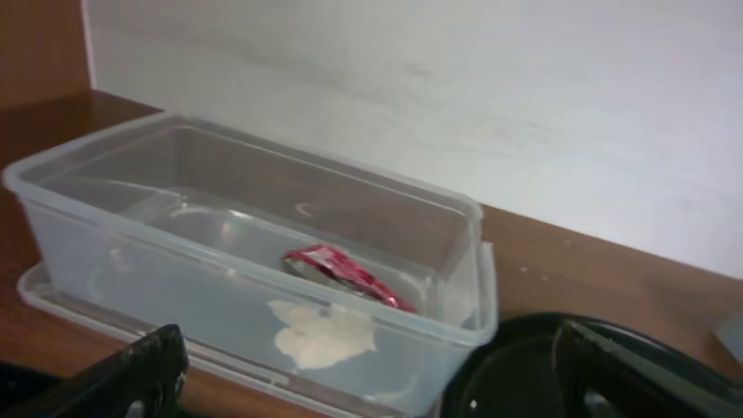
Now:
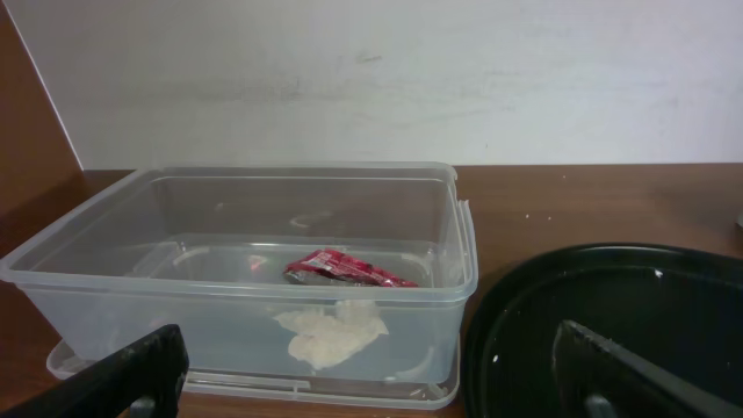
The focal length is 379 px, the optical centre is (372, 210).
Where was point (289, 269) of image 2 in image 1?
[288, 256]
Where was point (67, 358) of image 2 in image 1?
[41, 283]
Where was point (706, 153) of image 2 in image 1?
[701, 258]
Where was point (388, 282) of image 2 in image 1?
[391, 301]
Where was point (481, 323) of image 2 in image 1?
[467, 365]
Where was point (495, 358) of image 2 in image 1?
[472, 403]
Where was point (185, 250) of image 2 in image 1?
[185, 205]
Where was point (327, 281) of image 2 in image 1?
[327, 281]
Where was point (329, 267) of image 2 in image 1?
[329, 266]
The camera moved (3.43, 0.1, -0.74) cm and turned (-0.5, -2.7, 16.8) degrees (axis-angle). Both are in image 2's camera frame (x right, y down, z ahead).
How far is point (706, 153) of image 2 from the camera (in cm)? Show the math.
Match in image 1: (701, 258)
Lens distortion: small
Without the rotation = (701, 258) rotated by (0.5, 2.7, -16.8) degrees = (733, 153)
Shift in x = 733 − 706 = 27 px
Pixels from centre = 733 − 372 = 361 px
Depth = (focal length × move right − pixels from centre × move ahead) / shift = (379 × 3.43 − 361 × (-0.74)) / 27 = (1299.97 − (-267.14)) / 27 = 1567.11 / 27 = 58.0 cm
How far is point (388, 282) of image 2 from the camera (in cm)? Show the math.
Match in image 1: (391, 301)
Lens distortion: small
Without the rotation = (391, 301) rotated by (0.5, 2.7, -16.8) degrees = (434, 286)
Shift in x = 434 − 388 = 46 px
Pixels from centre = 434 − 372 = 62 px
Depth = (focal length × move right − pixels from centre × move ahead) / shift = (379 × 3.43 − 62 × (-0.74)) / 46 = (1299.97 − (-45.88)) / 46 = 1345.85 / 46 = 29.3 cm
